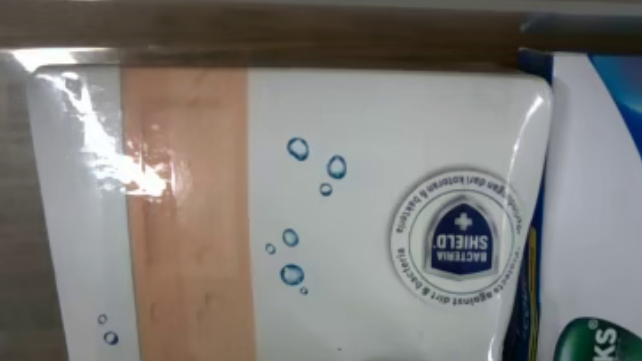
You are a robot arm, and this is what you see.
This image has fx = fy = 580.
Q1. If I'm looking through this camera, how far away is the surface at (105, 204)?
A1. 9.3 centimetres or so.

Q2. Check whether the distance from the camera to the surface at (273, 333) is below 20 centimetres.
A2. yes

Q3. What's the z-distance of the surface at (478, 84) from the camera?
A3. About 8.2 centimetres from the camera.

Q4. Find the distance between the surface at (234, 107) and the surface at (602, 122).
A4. Close to 5.7 centimetres.

